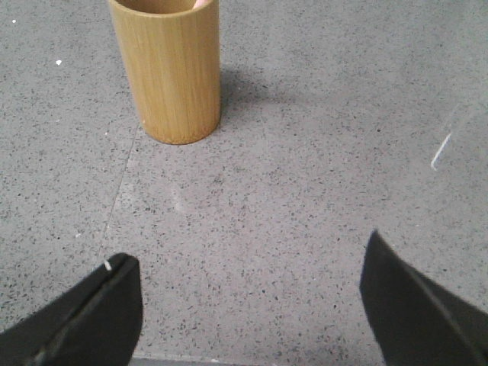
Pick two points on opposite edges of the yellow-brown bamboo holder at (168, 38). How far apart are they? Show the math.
True span ≈ 7.4 cm
Edges: (126, 72), (218, 70)
Span in the image = √((218 - 126)² + (72 - 70)²) = 92 px
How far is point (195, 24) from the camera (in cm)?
26.1
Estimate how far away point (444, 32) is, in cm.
47.4
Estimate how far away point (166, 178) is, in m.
0.333
